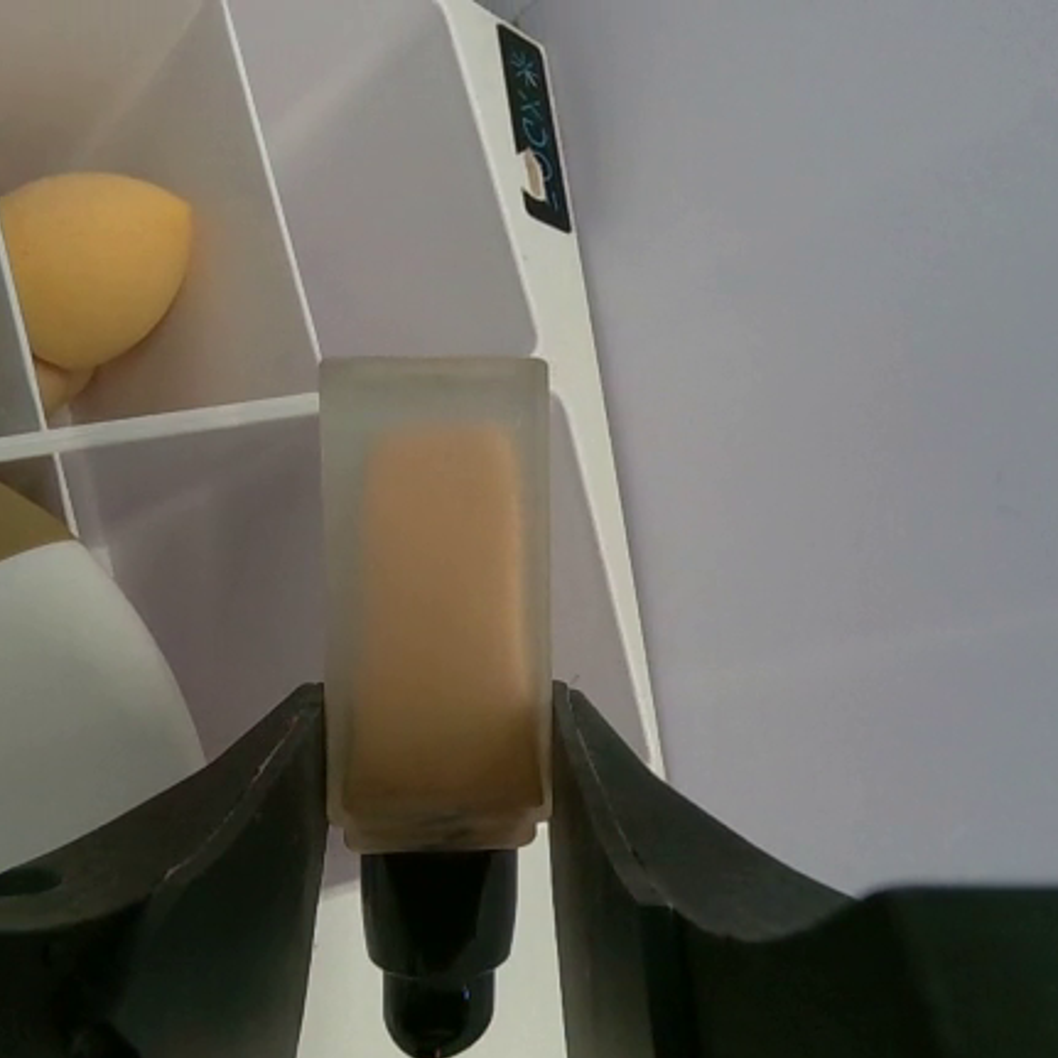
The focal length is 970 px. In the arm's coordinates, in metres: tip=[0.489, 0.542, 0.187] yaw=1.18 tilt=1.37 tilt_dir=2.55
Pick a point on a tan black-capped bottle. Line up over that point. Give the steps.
Tan black-capped bottle: pixel (433, 590)
Where the gripper would land: (441, 710)
Offset right in the picture ≈ -0.016 m
Offset up in the picture ≈ 0.011 m
Picture right, in the arm's axes = (cos(yaw), sin(yaw)) = (cos(1.18), sin(1.18)) = (0.381, 0.925)
Picture up, in the arm's axes = (-sin(yaw), cos(yaw)) = (-0.925, 0.381)
Move = offset right · picture right + offset up · picture up = -0.016 · (0.381, 0.925) + 0.011 · (-0.925, 0.381) = (-0.016, -0.011) m
New position = tip + move = (0.489, 0.542) + (-0.016, -0.011) = (0.473, 0.531) m
Distance to move = √((-0.016)² + (-0.011)²) = 0.019 m
Lined up to begin with (within 0.02 m)? 0.019 < 0.02, so yes
